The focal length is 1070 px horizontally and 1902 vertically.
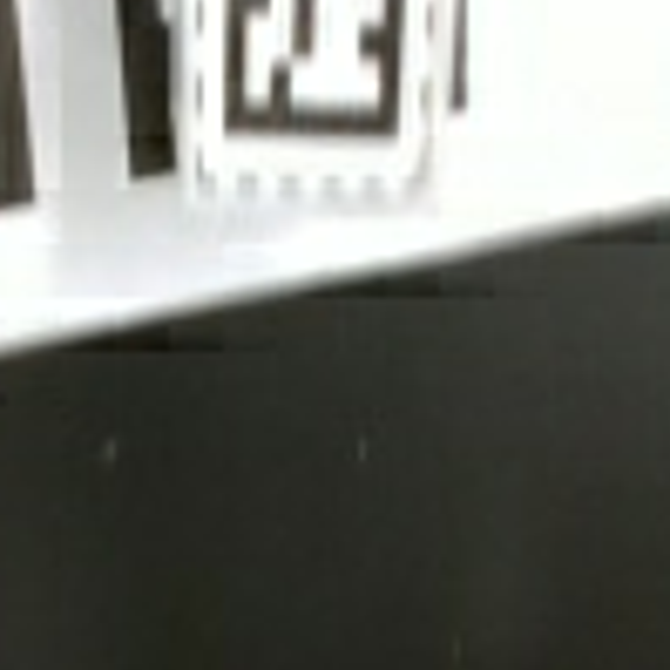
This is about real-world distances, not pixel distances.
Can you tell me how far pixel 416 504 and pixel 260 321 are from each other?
0.097 feet

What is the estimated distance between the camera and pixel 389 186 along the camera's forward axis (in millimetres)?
125

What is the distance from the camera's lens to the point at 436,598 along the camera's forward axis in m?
0.168

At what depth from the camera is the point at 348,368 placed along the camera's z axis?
15.9 cm

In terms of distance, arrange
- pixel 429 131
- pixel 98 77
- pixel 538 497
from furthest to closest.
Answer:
pixel 538 497 → pixel 98 77 → pixel 429 131

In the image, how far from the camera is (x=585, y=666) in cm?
17.5

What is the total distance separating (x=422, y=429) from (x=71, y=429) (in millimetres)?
53

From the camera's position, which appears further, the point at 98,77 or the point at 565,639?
the point at 565,639

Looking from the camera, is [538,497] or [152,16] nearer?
[152,16]

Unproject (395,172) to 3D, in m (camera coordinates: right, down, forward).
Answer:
(0.007, -0.010, 0.125)

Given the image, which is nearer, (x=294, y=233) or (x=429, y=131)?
(x=429, y=131)

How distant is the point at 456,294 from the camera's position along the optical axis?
0.160 meters

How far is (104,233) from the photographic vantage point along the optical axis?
0.489ft

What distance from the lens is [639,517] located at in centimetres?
17.2

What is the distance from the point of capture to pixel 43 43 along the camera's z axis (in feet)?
0.471

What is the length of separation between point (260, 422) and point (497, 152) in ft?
0.133

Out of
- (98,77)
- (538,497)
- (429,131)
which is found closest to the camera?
(429,131)

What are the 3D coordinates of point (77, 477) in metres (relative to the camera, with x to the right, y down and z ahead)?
(-0.038, 0.012, 0.155)

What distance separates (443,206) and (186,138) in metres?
0.049

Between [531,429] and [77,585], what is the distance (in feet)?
0.230

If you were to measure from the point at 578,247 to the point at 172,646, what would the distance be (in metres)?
0.069

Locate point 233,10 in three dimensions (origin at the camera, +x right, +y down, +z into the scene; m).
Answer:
(-0.011, -0.020, 0.118)

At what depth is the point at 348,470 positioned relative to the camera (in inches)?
6.38
